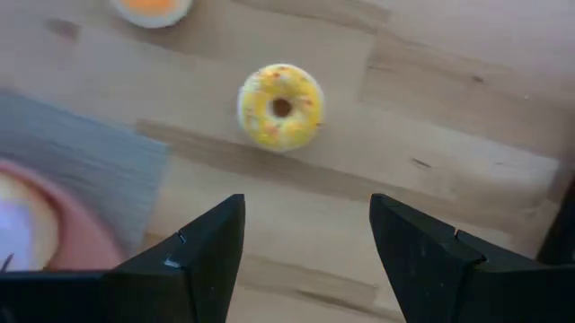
Asked to hand over the right-hand one of the two as seen in the picture, which would you give, the tiny yellow sprinkled donut at <280, 99> or the pale cream donut at <29, 216>?
the tiny yellow sprinkled donut

Poking the pale cream donut at <29, 216> so it moves toward the image's vertical centre line: left or right side?
left

Reading the picture as a north-up map, is the tiny yellow sprinkled donut at <280, 99> further south than the pale cream donut at <29, 216>?
no

